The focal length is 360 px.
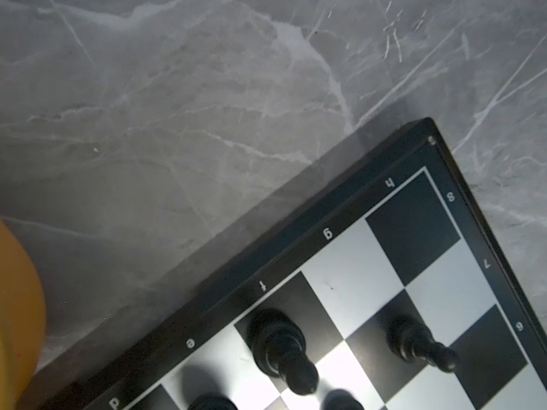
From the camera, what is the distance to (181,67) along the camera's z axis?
5.65 inches

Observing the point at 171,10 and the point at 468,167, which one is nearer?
the point at 171,10

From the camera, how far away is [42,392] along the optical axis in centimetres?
12.6

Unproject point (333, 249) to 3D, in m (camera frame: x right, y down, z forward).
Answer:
(0.022, 0.016, 0.141)

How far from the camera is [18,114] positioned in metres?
0.127

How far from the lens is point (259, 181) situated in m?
0.151

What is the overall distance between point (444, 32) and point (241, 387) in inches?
6.63

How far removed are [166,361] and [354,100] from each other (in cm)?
12.5

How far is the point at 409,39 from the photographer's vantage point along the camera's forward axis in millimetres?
171

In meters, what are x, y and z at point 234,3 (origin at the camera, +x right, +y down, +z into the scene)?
(-0.016, -0.075, 0.150)

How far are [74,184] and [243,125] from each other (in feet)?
0.227

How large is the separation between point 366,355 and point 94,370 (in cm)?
10.6

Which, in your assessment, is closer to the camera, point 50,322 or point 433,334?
point 50,322

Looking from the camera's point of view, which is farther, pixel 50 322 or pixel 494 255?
pixel 494 255

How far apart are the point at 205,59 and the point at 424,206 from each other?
0.104 metres

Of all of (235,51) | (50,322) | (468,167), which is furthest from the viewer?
(468,167)

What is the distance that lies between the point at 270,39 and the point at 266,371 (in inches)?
4.80

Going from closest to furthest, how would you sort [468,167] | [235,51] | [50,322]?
[50,322] → [235,51] → [468,167]

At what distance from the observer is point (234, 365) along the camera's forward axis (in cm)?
13.0

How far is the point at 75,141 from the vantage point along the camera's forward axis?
13.2cm

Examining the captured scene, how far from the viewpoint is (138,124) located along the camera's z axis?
13.8 centimetres

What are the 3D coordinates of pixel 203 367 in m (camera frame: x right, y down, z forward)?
(-0.026, 0.055, 0.127)

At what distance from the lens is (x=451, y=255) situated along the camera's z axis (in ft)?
0.512
